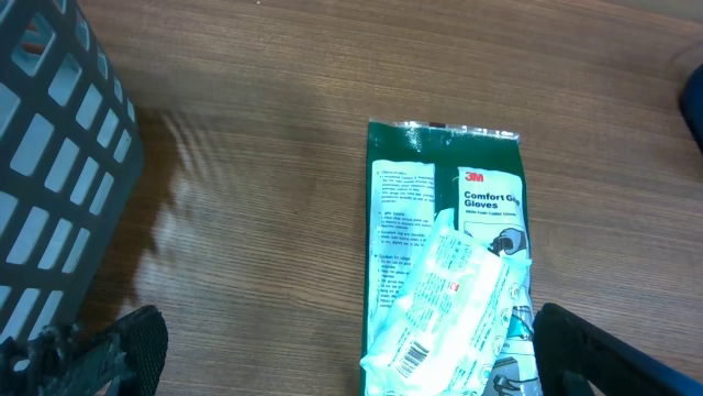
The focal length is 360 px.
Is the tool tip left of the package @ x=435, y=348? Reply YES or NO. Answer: YES
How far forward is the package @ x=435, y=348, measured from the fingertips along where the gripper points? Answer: Around 3.5 inches to go.
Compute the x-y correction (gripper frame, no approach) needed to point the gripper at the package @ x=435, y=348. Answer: Move the gripper 2.1 inches to the right and 4.4 inches down.
